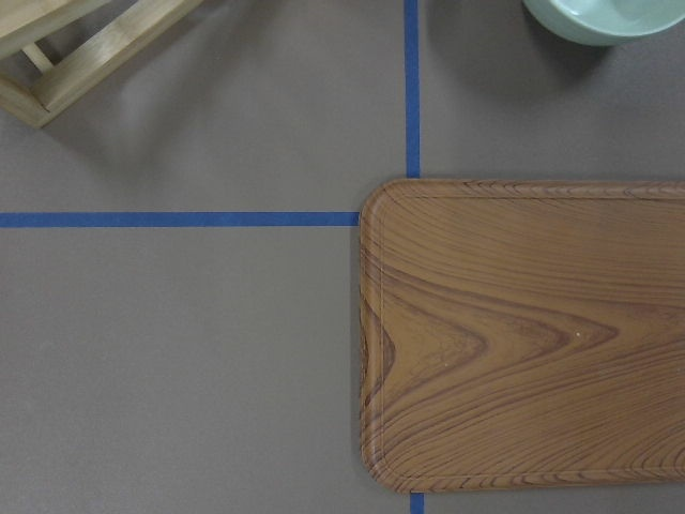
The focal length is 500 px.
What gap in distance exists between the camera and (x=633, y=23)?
35.8 centimetres

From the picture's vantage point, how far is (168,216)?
0.342m

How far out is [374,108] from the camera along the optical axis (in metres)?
0.353

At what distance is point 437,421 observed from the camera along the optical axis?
1.115 feet

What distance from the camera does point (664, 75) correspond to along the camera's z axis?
368 millimetres

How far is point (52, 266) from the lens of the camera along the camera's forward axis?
1.102 feet

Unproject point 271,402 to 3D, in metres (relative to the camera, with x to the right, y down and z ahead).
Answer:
(-0.049, 0.098, 0.343)

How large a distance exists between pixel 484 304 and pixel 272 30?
24.2cm

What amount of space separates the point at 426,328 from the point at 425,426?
0.067 m

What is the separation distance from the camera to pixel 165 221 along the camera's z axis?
342 mm

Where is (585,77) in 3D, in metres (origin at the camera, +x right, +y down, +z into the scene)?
(0.178, -0.134, 0.364)

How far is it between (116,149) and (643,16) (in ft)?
1.248

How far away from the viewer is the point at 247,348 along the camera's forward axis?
1.126ft

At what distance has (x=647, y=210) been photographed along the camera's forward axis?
35.4cm

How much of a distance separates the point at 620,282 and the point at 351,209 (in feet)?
0.646

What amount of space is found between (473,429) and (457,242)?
0.423 ft

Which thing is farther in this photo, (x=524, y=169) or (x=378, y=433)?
(x=524, y=169)

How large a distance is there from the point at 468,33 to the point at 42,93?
0.961ft

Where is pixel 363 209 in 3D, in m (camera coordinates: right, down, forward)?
(0.014, -0.035, 0.342)
